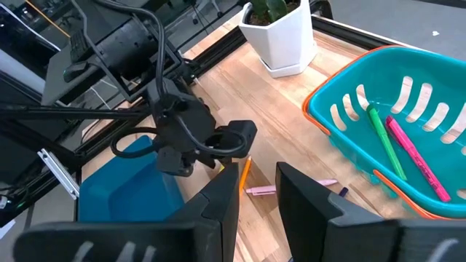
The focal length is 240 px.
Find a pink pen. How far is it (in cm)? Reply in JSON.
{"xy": [395, 130], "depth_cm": 34.8}
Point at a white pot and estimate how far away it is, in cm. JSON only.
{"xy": [282, 43], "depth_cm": 46.0}
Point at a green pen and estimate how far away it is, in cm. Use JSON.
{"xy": [376, 121], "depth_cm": 36.8}
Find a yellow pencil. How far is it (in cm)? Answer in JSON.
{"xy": [248, 164], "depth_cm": 43.8}
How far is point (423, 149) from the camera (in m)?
0.33
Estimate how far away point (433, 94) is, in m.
0.32
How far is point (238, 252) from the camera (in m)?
0.36
